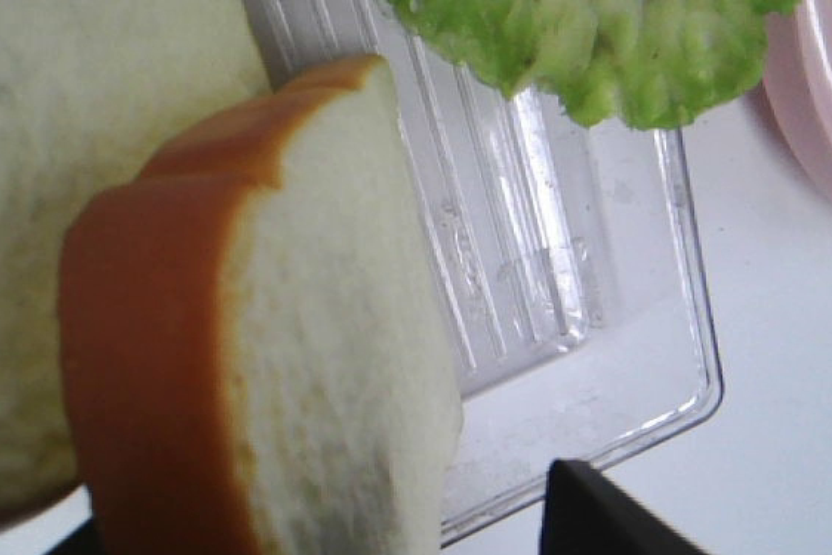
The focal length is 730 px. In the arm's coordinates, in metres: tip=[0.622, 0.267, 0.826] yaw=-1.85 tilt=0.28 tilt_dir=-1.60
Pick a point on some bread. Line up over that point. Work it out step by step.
Bread: pixel (31, 104)
Where the gripper would land: (269, 338)
Error right in the image ≈ -0.046 m
Error up in the image ≈ 0.064 m
Image right, in the arm's axes = (cos(yaw), sin(yaw)) = (cos(-1.85), sin(-1.85)) = (-0.276, -0.961)
Image up, in the arm's axes = (-sin(yaw), cos(yaw)) = (0.961, -0.276)
Move = error right · image right + error up · image up = -0.046 · (-0.276, -0.961) + 0.064 · (0.961, -0.276) = (0.074, 0.027) m
Target = tip + move = (0.622, 0.267) + (0.074, 0.027) = (0.696, 0.294) m
Length of the move = √(0.074² + 0.027²) = 0.079 m
Lined up already (within 0.02 m)? 0.079 ≥ 0.02, so no
